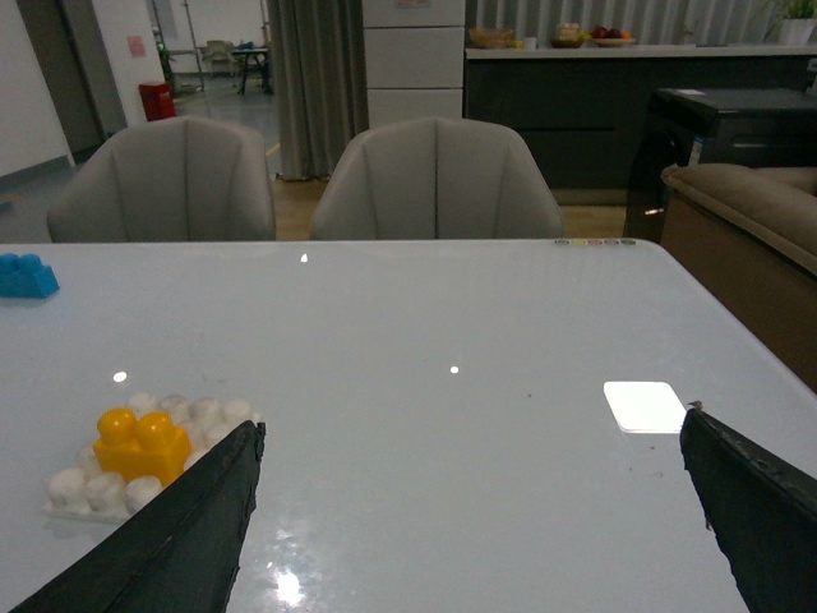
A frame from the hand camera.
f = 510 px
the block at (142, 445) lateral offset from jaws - 21.3 cm to the left
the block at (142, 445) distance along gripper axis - 20.8 cm
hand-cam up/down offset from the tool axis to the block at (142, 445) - 21.2 cm down
